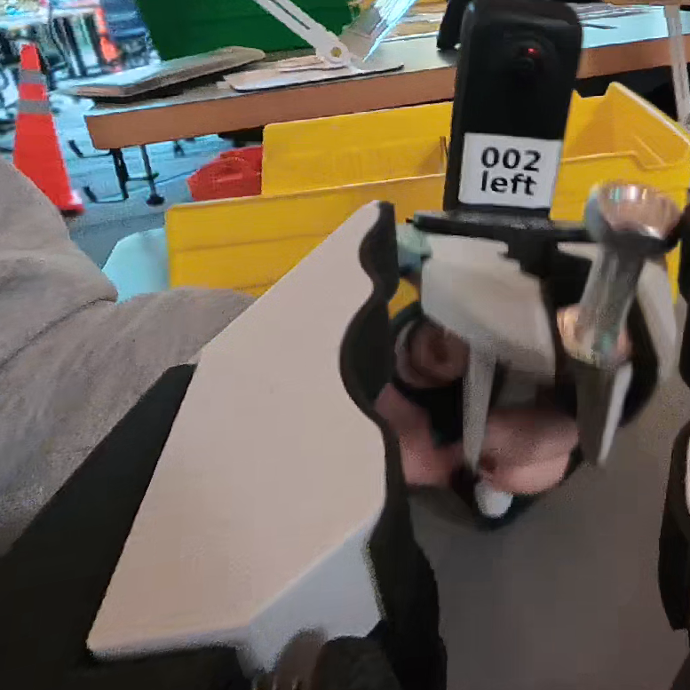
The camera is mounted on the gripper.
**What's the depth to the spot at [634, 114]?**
0.456 m.

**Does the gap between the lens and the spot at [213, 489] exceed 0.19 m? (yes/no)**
No.

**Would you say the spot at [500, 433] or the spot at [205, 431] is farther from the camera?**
The spot at [500, 433].

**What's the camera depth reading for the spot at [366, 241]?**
0.122 m.

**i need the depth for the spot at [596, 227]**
0.124 m.

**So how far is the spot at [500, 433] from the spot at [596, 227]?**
0.125 m.

